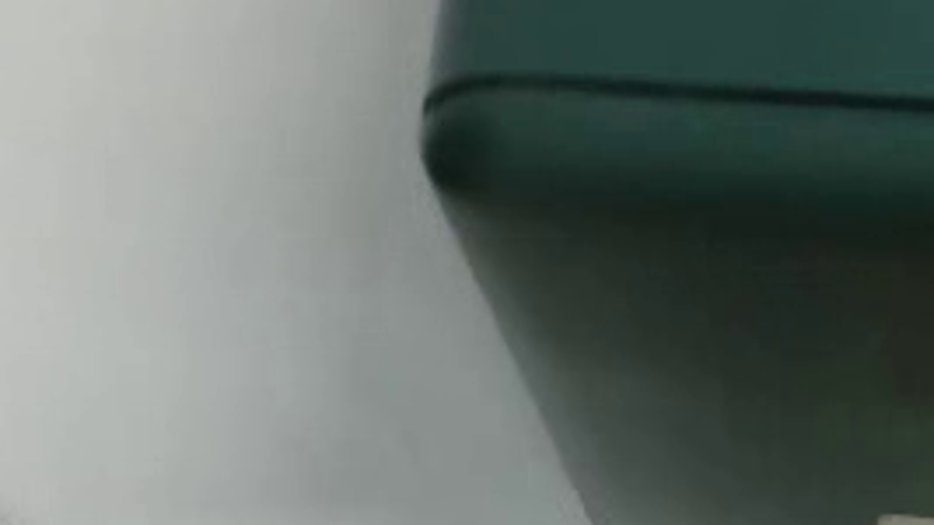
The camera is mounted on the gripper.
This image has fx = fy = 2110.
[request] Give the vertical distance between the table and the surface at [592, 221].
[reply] 142 mm
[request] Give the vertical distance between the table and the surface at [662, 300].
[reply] 125 mm
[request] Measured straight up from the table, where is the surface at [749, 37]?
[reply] 151 mm
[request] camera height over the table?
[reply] 297 mm
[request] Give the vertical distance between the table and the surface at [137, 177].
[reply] 0 mm
